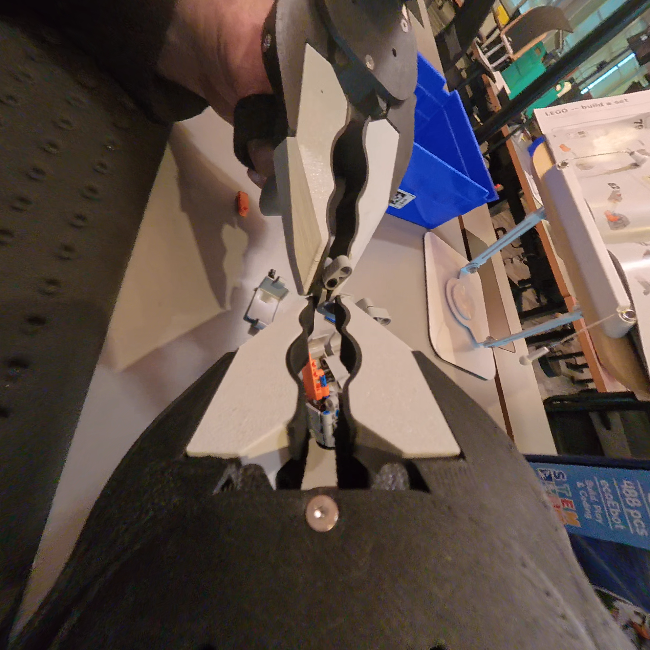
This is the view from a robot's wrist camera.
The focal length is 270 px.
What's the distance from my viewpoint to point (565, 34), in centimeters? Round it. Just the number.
469
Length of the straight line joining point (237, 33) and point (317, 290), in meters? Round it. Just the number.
0.14
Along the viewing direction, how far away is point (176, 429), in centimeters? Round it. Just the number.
7
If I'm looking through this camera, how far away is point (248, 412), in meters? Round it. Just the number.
0.07
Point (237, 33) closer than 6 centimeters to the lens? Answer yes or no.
No
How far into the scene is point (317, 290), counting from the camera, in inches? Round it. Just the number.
5
